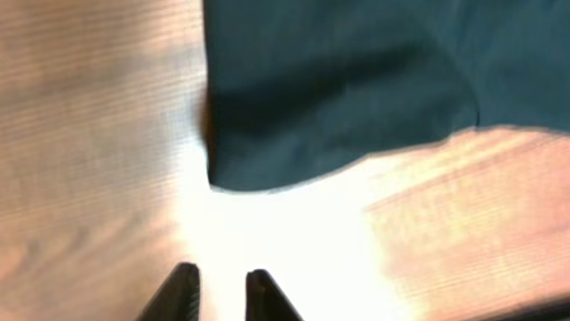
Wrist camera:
(1) Distance and direction, both horizontal and vertical, from the gripper's aim to the black fabric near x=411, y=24, in millimeters?
Solution: right: 90 millimetres, up: 34 millimetres
(2) would 60 millimetres of forward travel leave the gripper short of the black fabric
Solution: yes
